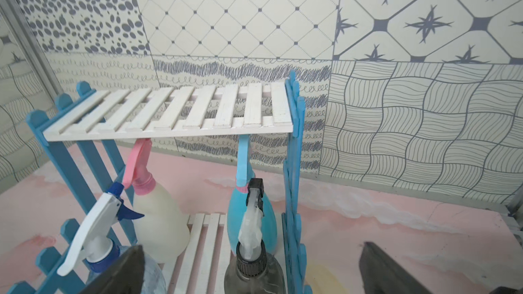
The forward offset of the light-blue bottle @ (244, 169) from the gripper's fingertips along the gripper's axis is eighteen centimetres.
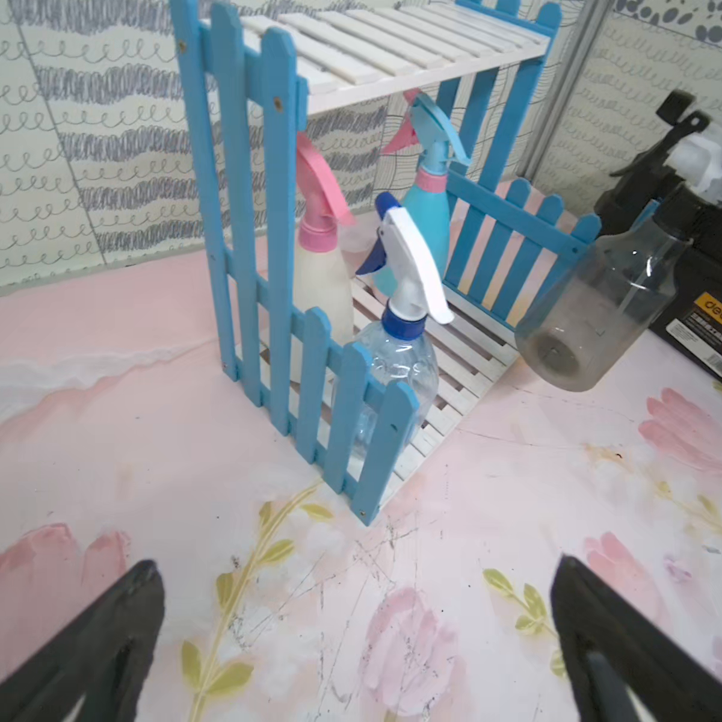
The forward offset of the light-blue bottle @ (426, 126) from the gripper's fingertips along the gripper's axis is thirty-seven centimetres.
